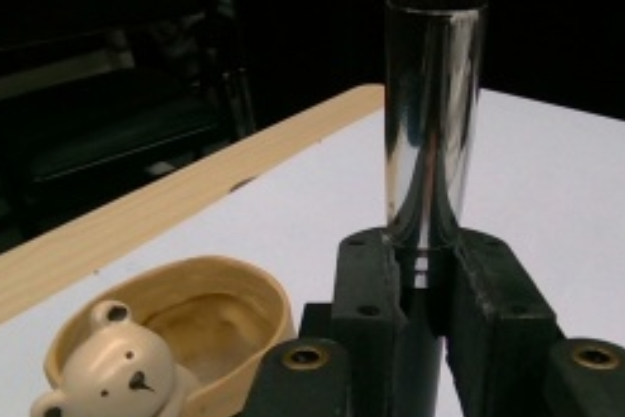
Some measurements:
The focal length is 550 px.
### 3.2 cm wide hole, the silver ferrule at 431,39 pass or not
Write 1 for yes and 0 for no.
1

### Tell me how far into the scene the makeup brush at 436,1 sits, measured from the camera. Round it.
7 cm

